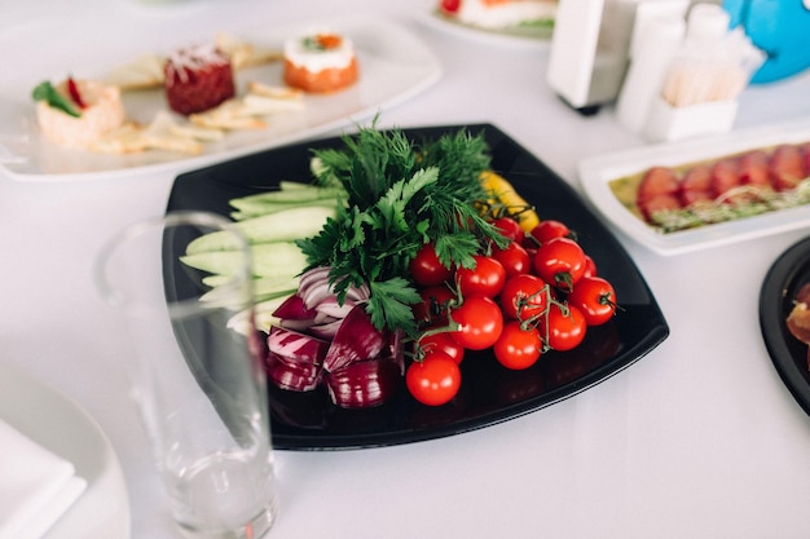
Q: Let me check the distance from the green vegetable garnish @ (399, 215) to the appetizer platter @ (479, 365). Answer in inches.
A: approx. 3.7 in
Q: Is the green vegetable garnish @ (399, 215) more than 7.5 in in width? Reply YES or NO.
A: NO
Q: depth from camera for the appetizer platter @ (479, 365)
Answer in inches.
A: approx. 25.2 in
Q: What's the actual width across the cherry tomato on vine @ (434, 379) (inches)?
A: approx. 1.1 in
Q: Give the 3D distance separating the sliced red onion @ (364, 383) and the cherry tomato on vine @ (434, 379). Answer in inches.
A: approx. 1.4 in
